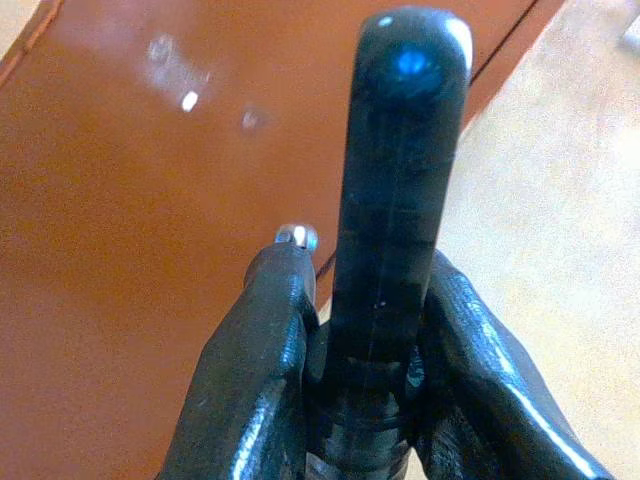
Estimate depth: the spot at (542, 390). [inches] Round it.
It's 2 in away.
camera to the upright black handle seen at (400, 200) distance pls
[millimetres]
56 mm.
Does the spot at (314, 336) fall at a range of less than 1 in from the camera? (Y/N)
N
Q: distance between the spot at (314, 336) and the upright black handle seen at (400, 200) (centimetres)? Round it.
Close to 3 cm.
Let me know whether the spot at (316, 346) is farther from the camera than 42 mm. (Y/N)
Y
